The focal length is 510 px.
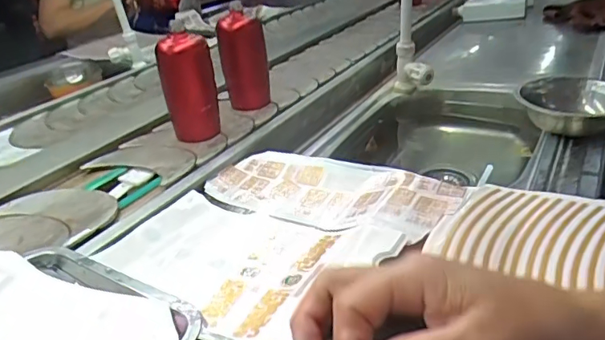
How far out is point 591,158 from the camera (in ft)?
2.234

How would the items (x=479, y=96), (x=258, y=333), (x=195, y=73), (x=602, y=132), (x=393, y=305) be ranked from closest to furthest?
(x=393, y=305) < (x=258, y=333) < (x=602, y=132) < (x=195, y=73) < (x=479, y=96)

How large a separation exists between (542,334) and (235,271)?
1.265 feet

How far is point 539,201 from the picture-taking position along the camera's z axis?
0.584m

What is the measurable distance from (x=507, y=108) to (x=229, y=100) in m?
0.539

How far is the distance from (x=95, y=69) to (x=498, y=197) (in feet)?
4.439

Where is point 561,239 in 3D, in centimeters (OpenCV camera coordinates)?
(25.3, 6.8, 50.3)

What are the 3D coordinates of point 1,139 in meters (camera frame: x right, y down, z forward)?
(-0.548, -0.056, 0.935)

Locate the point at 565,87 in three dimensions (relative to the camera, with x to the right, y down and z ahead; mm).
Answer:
(409, -129, 800)

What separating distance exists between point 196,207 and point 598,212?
0.471 m

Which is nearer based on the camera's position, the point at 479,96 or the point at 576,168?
the point at 576,168

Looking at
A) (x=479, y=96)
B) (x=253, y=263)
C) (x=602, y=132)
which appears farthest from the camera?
(x=479, y=96)

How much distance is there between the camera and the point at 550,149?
0.707 m

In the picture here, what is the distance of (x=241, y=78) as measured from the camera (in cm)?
98.3

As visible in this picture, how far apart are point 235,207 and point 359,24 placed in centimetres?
139.1

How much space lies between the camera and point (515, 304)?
22.3cm

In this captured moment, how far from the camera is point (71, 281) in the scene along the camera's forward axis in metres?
0.500

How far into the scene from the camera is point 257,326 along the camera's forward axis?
0.460 metres

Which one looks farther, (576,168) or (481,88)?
(481,88)

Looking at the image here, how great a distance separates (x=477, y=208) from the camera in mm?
563

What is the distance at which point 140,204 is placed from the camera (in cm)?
68.7

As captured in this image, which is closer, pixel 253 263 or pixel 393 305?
pixel 393 305

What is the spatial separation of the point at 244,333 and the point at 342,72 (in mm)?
838
